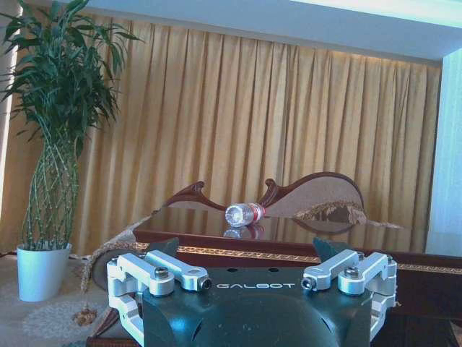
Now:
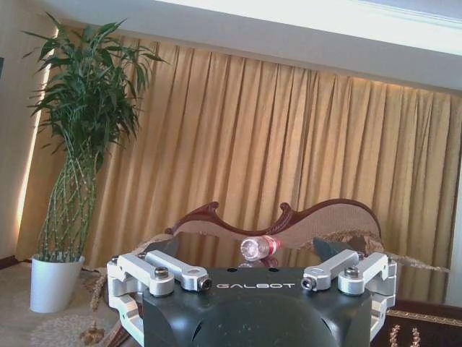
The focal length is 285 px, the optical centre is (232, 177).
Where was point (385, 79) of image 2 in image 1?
[365, 52]
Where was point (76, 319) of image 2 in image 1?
[68, 304]
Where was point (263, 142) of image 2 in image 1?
[245, 120]
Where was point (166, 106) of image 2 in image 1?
[145, 87]
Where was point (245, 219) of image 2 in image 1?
[231, 196]
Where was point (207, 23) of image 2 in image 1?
out of view
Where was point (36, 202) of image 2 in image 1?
[16, 192]
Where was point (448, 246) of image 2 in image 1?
[426, 212]
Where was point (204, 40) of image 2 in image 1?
[180, 16]
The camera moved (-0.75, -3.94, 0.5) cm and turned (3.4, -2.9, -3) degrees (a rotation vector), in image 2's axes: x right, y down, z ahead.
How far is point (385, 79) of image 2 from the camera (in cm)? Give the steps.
Same point in image 1: (365, 52)
Lens distortion: small
Corrected for the turn = (365, 52) rotated by (-3.4, 2.9, 3) degrees = (386, 76)
Parallax in y = 76 - 79 = -3 px, too small to triangulate
Depth ≈ 284.3 cm
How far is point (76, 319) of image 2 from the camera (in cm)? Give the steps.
Same point in image 1: (68, 304)
Lens distortion: small
Corrected for the turn = (68, 304) rotated by (-3.4, 2.9, 3) degrees = (76, 312)
Parallax in y = 312 - 319 = -7 px, too small to triangulate
Depth ≈ 187.9 cm
